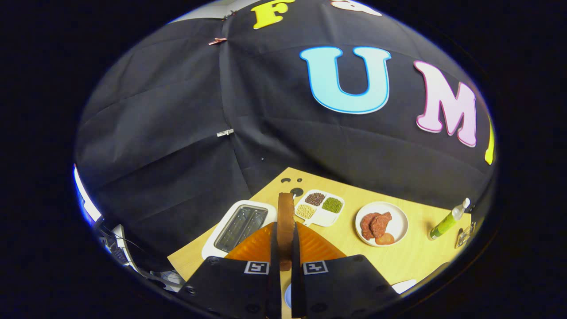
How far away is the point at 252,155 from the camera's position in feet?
2.96

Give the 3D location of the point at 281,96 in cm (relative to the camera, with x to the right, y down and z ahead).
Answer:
(-2.6, -35.5, 58.5)

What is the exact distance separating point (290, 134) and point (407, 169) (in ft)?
1.84

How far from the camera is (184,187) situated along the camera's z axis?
633 millimetres

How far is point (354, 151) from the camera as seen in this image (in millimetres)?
542

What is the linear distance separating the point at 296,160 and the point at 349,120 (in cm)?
36.4

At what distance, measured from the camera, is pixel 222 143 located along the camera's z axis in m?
0.80

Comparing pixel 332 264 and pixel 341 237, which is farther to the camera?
pixel 341 237

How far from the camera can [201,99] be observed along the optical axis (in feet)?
2.02

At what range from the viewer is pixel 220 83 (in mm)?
669

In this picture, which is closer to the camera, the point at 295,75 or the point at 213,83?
the point at 295,75

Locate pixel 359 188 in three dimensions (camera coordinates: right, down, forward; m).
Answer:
(0.334, 0.120, 0.608)

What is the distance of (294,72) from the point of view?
1.576 ft

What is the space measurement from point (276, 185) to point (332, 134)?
347mm

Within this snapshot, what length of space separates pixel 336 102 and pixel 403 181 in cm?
45.9

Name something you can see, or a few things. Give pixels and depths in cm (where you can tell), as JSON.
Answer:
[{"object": "empty toaster", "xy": [239, 227], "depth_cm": 28.2}, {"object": "light wooden table", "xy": [412, 257]}, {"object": "bread slice", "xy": [285, 217], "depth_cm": 11.8}, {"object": "green bottle", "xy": [448, 220]}]

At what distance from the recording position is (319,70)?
41.8 cm

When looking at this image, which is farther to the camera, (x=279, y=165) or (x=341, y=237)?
(x=279, y=165)
